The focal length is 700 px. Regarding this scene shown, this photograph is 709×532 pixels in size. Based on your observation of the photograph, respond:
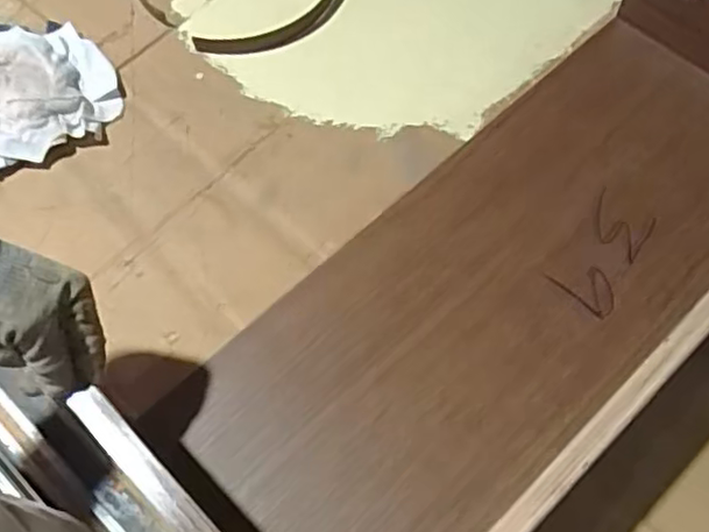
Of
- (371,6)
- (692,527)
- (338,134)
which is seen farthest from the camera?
(371,6)

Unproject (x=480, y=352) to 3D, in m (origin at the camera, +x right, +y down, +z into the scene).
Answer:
(0.111, 0.077, 0.617)

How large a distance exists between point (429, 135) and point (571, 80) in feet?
0.549

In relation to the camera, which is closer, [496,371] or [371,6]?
[496,371]

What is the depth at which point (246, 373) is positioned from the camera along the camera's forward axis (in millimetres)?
619

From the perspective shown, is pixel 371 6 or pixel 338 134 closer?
pixel 338 134

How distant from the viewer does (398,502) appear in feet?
1.838

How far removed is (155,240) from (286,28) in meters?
0.289

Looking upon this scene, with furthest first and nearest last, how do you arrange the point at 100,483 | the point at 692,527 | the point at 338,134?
the point at 338,134, the point at 100,483, the point at 692,527

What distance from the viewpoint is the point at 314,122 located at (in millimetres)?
768

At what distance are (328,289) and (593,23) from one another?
437 millimetres

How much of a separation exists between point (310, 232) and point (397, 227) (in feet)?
0.290

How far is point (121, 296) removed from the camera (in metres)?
0.676

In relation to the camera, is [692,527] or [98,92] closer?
[692,527]

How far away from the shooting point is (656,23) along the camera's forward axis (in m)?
0.749

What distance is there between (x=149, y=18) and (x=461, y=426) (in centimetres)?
60.0

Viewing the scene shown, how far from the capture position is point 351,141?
75.9 centimetres

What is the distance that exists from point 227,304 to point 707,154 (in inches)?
19.22

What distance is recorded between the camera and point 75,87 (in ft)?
2.565

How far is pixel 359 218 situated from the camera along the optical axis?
0.688m

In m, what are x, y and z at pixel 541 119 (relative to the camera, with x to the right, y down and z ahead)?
(0.195, -0.151, 0.741)

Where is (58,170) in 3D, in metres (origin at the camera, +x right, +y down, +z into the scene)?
(-0.314, -0.100, 0.755)

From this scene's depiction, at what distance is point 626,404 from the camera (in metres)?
0.496
